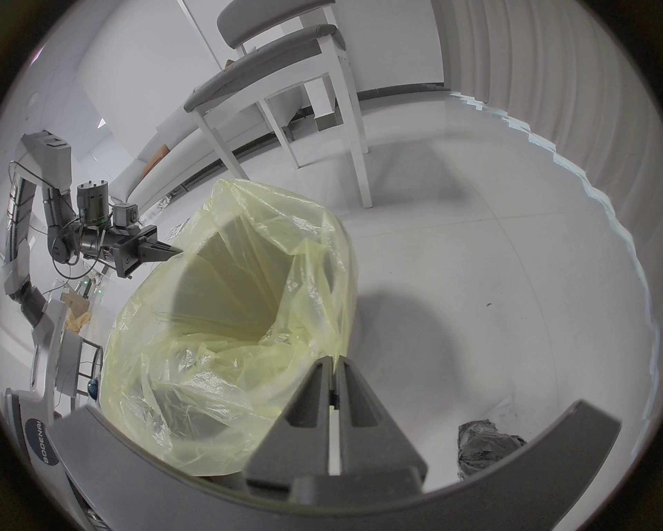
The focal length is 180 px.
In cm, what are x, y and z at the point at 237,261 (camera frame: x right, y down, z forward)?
(-11.7, -0.5, 20.9)

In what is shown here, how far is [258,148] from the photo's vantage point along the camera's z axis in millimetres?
1259

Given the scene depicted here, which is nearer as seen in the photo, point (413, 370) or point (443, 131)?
point (413, 370)

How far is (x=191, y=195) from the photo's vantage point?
1.272m

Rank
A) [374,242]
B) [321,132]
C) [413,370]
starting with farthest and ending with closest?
[321,132] > [374,242] > [413,370]

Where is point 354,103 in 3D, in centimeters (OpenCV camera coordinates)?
(8.5, -58.9, 50.7)

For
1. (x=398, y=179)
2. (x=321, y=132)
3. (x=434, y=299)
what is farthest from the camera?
(x=321, y=132)

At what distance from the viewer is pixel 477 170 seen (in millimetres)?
450

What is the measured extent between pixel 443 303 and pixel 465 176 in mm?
439

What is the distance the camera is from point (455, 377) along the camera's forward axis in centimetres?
23.2

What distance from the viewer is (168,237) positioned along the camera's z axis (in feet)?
3.102

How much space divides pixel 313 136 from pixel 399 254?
41.20 inches

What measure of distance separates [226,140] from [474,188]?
4.822 ft

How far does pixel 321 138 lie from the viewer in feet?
3.091

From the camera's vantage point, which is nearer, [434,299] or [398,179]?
[434,299]

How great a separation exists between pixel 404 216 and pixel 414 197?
0.272 ft

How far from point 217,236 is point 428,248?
39.9cm

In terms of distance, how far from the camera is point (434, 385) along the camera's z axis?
0.778 feet

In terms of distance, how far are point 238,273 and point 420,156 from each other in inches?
27.95

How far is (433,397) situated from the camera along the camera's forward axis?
0.228 m

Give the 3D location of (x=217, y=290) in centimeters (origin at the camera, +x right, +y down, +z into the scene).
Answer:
(-15.0, 3.2, 21.2)

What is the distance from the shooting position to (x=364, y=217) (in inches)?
18.90
